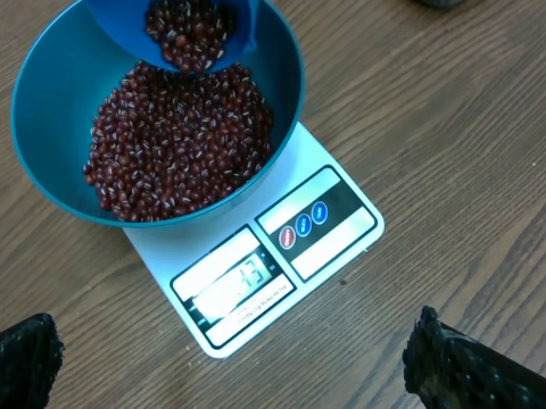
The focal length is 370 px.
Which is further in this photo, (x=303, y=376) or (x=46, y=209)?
(x=46, y=209)

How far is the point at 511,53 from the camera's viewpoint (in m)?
0.324

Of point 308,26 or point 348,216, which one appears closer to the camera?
point 348,216

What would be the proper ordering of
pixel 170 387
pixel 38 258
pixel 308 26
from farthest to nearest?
pixel 308 26
pixel 38 258
pixel 170 387

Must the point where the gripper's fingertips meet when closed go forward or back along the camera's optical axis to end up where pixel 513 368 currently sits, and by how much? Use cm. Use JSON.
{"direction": "back", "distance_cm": 2.4}

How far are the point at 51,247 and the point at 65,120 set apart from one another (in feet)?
0.341

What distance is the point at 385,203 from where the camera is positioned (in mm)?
284

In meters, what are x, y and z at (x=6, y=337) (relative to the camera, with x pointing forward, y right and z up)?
(0.073, -0.056, -0.028)

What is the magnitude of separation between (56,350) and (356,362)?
204mm

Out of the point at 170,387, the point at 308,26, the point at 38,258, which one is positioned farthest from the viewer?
the point at 308,26

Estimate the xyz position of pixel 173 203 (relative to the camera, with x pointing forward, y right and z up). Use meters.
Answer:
(0.223, -0.061, 0.000)

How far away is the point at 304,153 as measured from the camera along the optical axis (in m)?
0.274

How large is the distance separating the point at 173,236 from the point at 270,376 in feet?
0.377

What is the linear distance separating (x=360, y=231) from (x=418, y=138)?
0.097 m

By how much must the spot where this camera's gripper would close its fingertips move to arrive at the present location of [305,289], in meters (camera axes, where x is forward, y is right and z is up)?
(0.156, 0.031, -0.023)

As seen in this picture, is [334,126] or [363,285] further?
[334,126]

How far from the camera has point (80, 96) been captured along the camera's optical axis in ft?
0.817

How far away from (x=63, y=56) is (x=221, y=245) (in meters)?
0.163

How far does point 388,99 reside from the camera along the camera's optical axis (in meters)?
0.313

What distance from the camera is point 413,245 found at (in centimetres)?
27.4

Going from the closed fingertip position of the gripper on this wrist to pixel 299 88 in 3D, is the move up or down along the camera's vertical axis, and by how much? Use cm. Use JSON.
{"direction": "up", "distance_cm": 9.7}

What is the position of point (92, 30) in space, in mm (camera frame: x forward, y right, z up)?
(238, -122, 118)

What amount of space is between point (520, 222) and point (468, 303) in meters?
0.073

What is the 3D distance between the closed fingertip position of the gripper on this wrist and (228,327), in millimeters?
155

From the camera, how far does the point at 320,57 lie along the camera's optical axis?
328mm

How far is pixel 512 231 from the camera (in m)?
0.276

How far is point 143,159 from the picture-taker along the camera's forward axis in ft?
0.789
